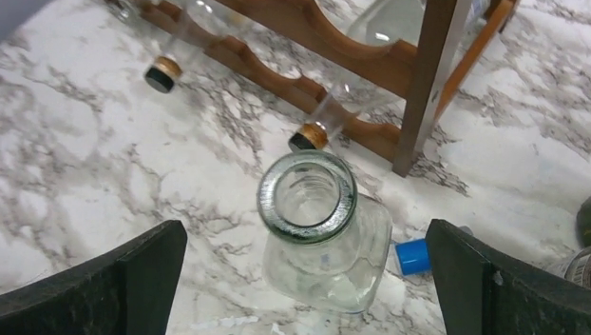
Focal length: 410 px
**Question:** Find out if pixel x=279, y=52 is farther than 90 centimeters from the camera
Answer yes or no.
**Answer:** no

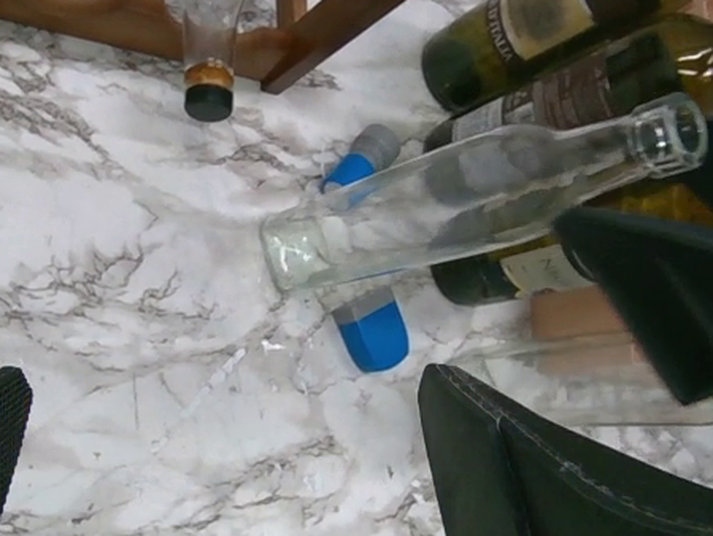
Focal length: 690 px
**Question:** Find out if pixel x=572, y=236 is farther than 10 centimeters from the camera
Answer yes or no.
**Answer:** yes

